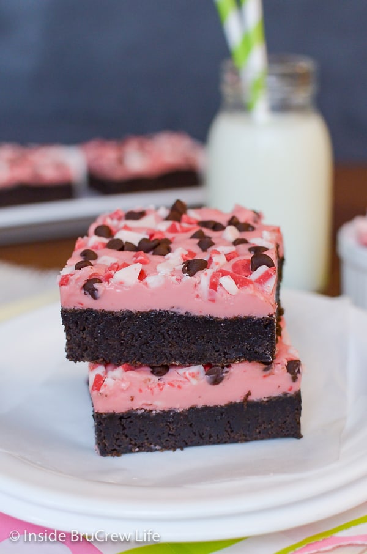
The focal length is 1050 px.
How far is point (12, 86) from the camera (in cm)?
69.7
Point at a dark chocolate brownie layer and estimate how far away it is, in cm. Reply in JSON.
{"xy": [166, 337], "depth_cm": 30.9}
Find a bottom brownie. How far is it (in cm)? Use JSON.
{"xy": [198, 426], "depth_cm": 31.6}
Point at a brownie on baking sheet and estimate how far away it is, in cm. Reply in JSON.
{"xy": [144, 163], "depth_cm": 57.3}
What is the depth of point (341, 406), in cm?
32.4
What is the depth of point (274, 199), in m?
0.437
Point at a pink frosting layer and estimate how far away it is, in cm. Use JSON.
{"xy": [167, 270], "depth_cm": 30.4}
